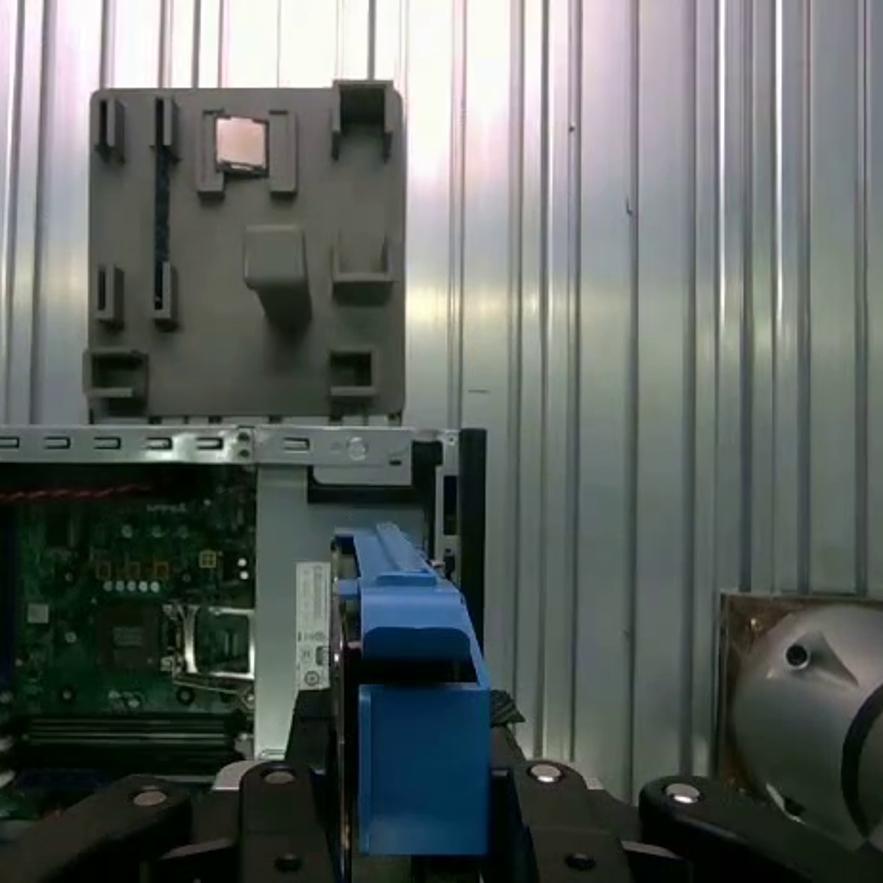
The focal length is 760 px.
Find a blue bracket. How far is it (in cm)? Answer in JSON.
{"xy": [423, 725], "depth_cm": 11.7}
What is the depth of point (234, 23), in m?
0.515
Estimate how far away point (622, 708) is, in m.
0.507
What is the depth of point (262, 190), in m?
0.502
